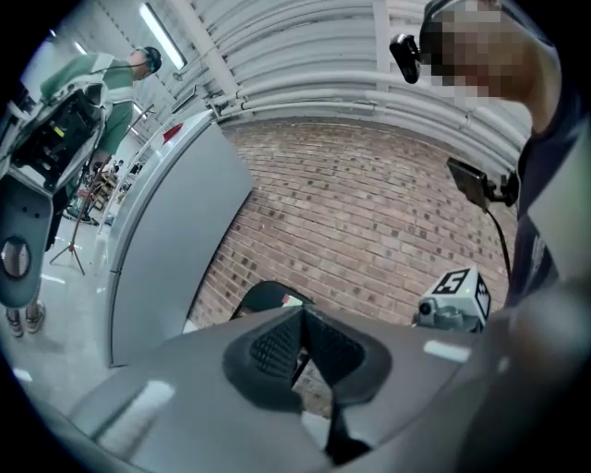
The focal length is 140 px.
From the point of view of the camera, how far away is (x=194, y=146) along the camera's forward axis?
468mm

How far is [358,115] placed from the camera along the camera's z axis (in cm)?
105.2

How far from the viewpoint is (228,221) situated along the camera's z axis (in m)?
0.816

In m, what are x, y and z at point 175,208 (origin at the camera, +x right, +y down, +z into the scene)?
(-0.560, -0.126, 0.501)

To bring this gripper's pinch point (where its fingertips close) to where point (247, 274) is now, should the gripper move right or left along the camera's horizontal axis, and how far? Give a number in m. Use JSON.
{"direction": "left", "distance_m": 0.315}

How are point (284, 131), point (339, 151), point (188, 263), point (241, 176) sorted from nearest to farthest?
1. point (188, 263)
2. point (241, 176)
3. point (339, 151)
4. point (284, 131)

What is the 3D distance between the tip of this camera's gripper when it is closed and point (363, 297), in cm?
60.5

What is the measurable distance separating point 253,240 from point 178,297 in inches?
22.27

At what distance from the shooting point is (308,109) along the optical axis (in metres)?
1.173

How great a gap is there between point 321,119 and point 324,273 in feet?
4.759

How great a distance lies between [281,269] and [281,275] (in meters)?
0.034

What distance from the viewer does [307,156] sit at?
3.227 feet

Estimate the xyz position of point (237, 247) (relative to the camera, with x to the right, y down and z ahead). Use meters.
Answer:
(-0.396, 0.070, 0.840)

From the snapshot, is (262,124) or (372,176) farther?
(262,124)

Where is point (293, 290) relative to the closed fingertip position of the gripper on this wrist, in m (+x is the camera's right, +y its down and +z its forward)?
(-0.042, 0.212, 0.544)

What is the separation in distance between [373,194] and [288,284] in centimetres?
70.2

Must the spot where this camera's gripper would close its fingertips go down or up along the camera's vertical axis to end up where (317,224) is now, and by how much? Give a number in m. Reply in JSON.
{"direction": "up", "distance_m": 0.116}

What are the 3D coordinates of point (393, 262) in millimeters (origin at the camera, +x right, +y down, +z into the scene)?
(460, 131, 606)

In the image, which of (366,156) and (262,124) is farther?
(262,124)

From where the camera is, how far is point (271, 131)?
49.73 inches

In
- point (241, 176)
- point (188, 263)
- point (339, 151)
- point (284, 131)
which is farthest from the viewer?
point (284, 131)

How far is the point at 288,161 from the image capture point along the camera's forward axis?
3.327 ft

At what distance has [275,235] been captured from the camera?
808 millimetres

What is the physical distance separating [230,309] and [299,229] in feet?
2.023

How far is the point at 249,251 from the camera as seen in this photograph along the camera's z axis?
809 millimetres

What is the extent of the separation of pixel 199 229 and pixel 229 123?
2174 mm

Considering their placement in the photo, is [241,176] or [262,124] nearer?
[241,176]
